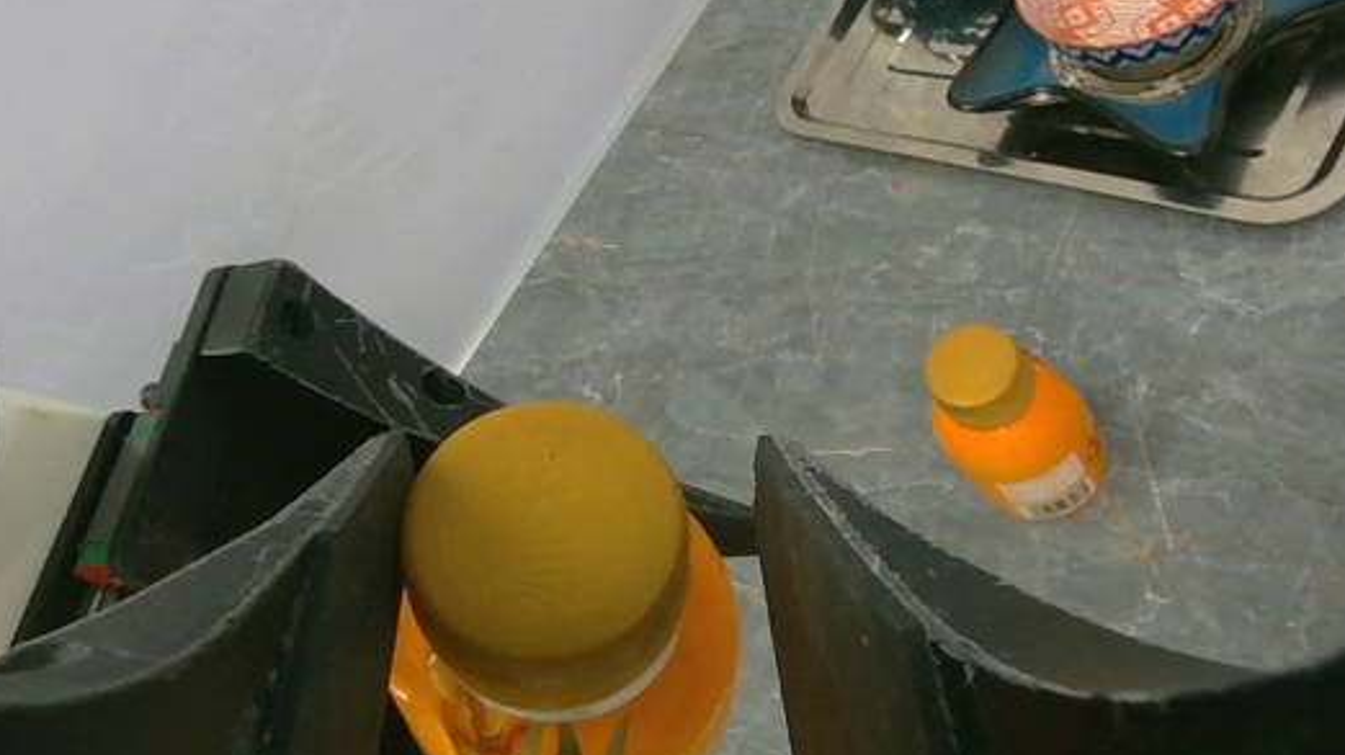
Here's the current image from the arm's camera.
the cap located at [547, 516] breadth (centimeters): 4
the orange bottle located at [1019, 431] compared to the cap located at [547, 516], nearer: cap
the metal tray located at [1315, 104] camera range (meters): 0.50
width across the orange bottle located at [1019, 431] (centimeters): 6
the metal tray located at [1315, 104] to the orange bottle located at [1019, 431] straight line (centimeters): 25
